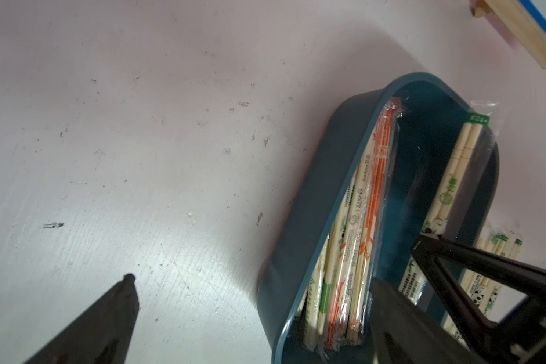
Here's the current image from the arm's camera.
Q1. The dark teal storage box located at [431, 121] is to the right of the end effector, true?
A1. yes

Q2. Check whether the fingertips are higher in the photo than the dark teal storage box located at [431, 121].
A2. no

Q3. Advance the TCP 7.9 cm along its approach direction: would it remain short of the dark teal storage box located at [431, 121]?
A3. yes

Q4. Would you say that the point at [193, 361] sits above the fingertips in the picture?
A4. no

